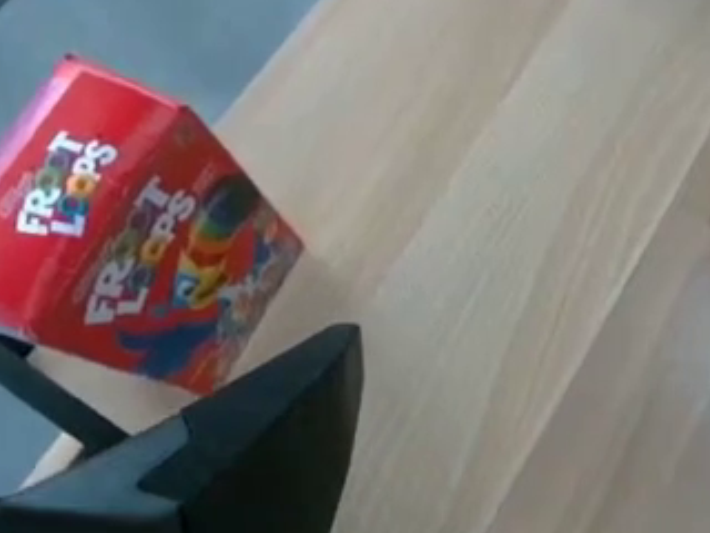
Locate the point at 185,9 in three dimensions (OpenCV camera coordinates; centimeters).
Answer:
(-36.6, -56.9, 166.9)

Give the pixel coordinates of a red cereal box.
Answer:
(120,252)

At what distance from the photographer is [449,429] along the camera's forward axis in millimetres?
281

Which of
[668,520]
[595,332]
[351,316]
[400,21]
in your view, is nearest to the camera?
[595,332]

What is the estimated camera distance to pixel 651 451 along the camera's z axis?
0.40 metres

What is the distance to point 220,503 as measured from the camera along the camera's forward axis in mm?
69

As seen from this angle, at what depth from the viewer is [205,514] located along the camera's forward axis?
0.217ft

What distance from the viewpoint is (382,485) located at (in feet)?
0.92

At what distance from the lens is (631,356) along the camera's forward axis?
0.41 m

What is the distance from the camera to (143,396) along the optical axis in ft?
0.98

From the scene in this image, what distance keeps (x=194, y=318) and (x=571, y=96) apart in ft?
0.61

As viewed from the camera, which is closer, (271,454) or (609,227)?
(271,454)

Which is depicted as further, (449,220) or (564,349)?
(449,220)

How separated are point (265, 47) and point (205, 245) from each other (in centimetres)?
142.6

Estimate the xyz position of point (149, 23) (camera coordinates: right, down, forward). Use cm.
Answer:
(-44.0, -53.7, 167.5)

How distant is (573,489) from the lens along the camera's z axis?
15.73 inches

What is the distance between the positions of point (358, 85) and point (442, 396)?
0.15 metres

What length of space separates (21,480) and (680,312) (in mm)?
1286
